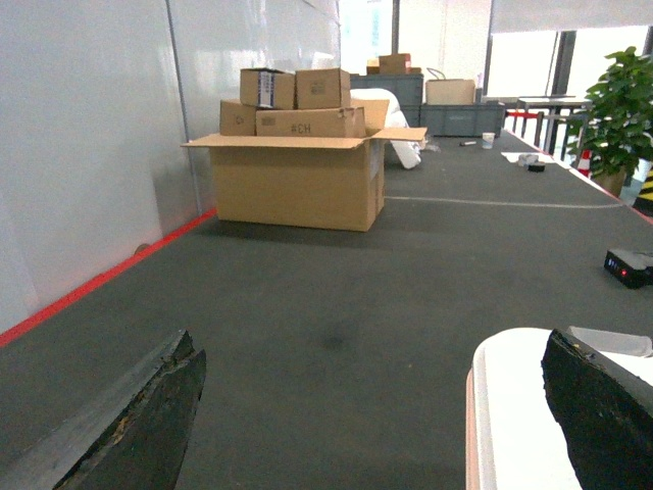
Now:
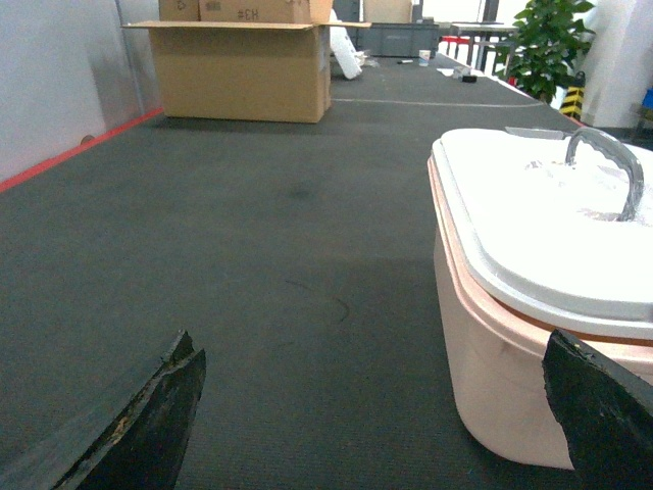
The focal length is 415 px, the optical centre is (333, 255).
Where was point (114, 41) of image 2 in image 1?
[178, 152]
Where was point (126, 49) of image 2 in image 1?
[188, 158]
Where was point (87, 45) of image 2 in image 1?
[150, 162]
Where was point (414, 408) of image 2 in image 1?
out of view
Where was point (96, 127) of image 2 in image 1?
[152, 233]
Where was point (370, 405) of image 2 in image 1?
out of view
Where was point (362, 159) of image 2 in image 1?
[409, 288]
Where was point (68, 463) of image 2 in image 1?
on the gripper
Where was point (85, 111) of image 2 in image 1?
[141, 223]
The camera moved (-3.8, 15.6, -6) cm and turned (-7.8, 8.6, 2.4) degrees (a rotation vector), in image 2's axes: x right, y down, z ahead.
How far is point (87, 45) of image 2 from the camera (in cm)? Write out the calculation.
In image 1: (150, 162)
Lens distortion: small
With the camera's turn undone = (150, 162) rotated by (7.8, -8.6, -2.4) degrees = (54, 100)
Shift in y = 100 - 45 = 55 px
Pixels from centre = 100 - 255 = -155 px
Depth = (focal length × move down - pixels from centre × move ahead) / shift = (415 × 15.6 - (-155) × (-6)) / 55 = (6474 - 930) / 55 = 5544 / 55 = 100.8 cm
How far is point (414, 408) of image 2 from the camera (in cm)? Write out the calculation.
In image 1: out of view, so can't triangulate
Depth ≈ 34.1 cm
